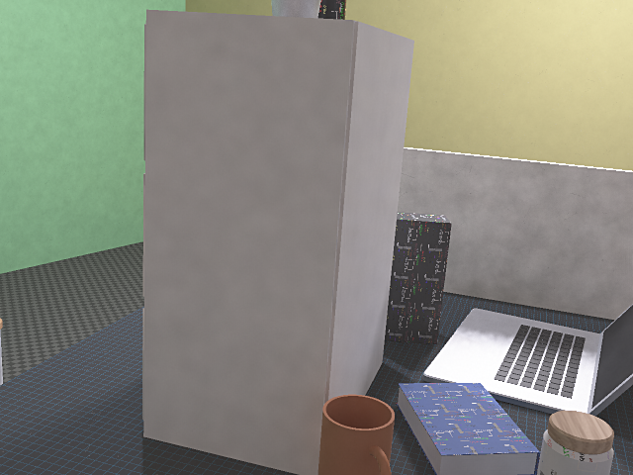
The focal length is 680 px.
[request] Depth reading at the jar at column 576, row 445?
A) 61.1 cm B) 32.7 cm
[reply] A
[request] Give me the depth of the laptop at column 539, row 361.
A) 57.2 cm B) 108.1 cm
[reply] B
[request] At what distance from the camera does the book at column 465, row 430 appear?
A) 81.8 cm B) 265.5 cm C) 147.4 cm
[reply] A
